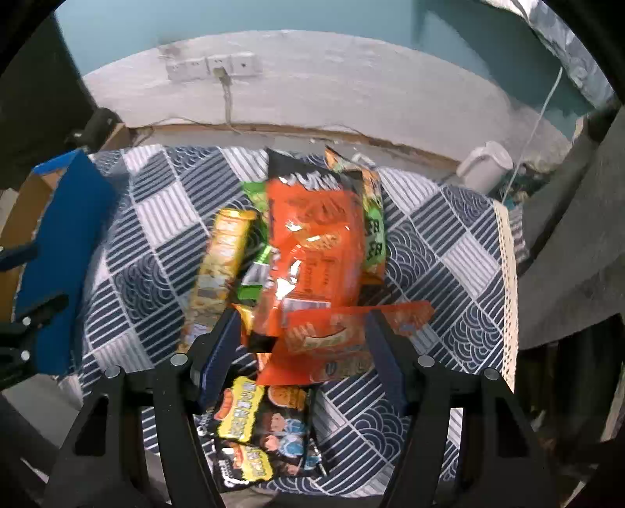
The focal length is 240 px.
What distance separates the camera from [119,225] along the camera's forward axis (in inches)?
10.12

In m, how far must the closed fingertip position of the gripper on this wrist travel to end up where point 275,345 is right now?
0.04

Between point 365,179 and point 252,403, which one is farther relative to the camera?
point 365,179

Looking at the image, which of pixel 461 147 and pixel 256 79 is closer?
pixel 256 79

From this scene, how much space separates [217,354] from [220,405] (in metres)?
0.14

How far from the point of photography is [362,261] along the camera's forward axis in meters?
0.17

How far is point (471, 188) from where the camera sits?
2.142 feet

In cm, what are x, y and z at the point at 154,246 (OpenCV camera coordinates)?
(-18.6, -0.8, 26.2)

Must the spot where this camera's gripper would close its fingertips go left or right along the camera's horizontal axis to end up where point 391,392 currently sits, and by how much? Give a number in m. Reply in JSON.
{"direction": "right", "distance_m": 0.030}

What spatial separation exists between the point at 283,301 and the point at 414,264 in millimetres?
189

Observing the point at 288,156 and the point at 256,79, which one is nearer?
the point at 288,156

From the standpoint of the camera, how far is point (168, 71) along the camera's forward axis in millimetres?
563

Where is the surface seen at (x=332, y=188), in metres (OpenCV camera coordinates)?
(0.022, -0.048, 0.174)

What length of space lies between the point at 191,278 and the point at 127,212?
0.456 ft

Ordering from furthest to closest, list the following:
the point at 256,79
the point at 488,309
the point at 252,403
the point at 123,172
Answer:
the point at 256,79, the point at 123,172, the point at 488,309, the point at 252,403

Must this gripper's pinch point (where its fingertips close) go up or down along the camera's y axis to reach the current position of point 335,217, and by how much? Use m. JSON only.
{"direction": "up", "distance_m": 0.062}

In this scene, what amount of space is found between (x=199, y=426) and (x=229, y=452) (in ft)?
0.13

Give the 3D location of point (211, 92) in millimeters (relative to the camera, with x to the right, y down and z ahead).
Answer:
(-320, -562, 668)

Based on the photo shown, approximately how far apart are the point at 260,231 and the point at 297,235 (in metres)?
0.11

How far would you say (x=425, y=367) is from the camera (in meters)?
0.07

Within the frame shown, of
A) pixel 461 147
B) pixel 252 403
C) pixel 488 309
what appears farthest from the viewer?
pixel 461 147

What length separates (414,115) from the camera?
2.091 ft

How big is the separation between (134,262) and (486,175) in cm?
89.8

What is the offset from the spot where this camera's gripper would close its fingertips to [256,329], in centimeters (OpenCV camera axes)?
(-3.5, 1.9, 3.7)

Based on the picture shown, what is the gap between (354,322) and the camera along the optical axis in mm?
155

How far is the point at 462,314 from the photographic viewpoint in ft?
0.81

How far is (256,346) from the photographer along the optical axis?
0.17 meters
